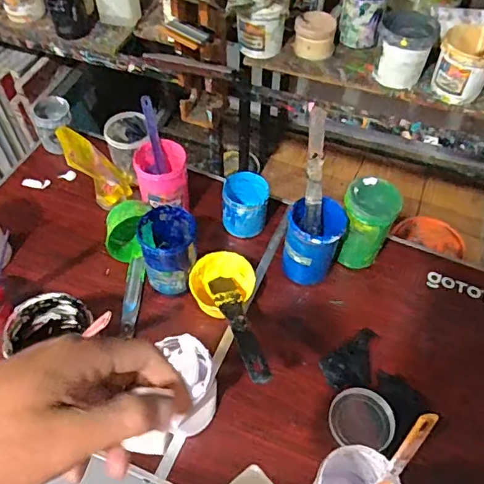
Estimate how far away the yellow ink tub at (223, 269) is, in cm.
86.8
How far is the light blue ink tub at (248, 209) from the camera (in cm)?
97.1
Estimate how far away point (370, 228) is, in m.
0.863
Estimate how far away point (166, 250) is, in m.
0.812
